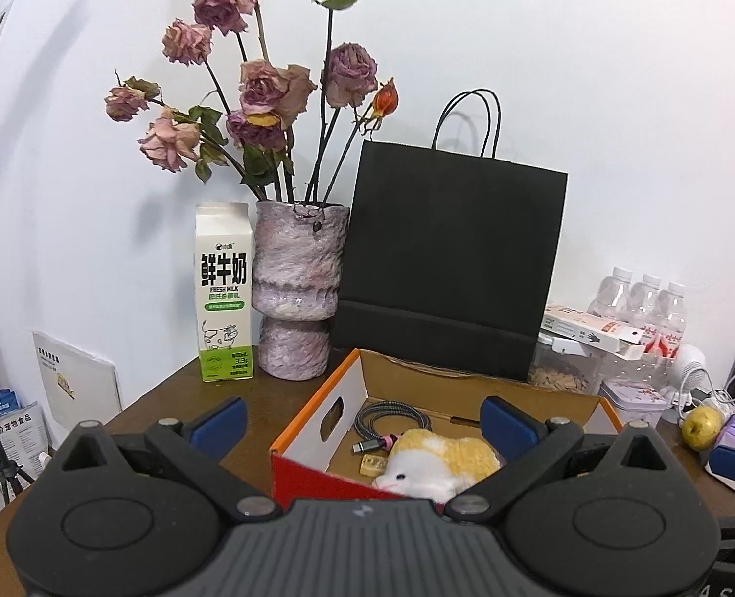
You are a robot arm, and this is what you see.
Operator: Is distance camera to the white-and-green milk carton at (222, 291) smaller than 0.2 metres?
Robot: No
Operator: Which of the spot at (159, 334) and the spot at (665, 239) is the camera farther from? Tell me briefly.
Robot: The spot at (159, 334) is further.
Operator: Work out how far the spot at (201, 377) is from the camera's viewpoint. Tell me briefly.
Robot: It's about 0.460 metres away.
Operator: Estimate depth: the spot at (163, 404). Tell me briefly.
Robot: It's about 0.379 metres away.
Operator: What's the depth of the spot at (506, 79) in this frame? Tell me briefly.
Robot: Its depth is about 0.445 metres.
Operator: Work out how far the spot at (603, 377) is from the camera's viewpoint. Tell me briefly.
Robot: Its depth is about 0.460 metres.
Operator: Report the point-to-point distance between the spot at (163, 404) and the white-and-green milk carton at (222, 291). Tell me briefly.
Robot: It's about 0.160 metres.
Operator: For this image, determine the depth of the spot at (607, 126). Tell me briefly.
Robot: Its depth is about 0.429 metres.
